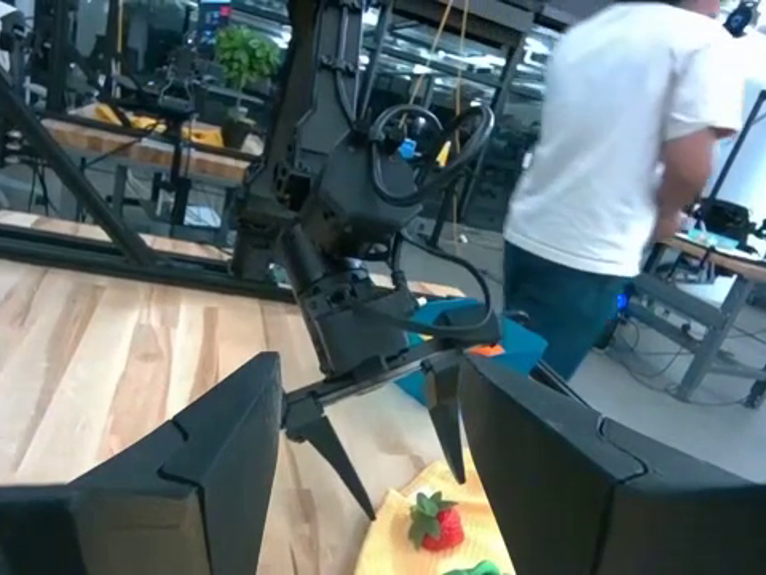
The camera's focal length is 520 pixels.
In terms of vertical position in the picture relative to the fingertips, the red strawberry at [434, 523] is further down.
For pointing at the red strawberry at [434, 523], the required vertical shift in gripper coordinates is down.
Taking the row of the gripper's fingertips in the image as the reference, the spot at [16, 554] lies below it.
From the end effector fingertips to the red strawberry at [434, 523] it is 0.277 meters.
